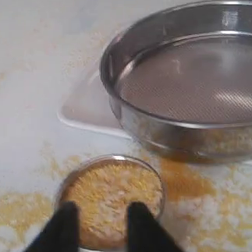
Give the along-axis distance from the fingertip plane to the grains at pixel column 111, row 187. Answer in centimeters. 10.3 cm
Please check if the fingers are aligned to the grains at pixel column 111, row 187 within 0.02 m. No
